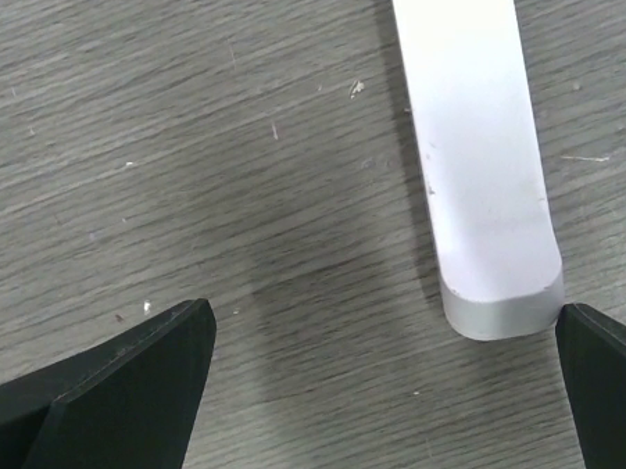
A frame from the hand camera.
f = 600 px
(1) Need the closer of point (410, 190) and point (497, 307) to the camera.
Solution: Point (497, 307).
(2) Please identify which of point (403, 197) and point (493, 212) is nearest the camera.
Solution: Point (493, 212).
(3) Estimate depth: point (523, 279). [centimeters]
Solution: 13.5 centimetres.
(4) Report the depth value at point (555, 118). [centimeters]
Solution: 15.6 centimetres.
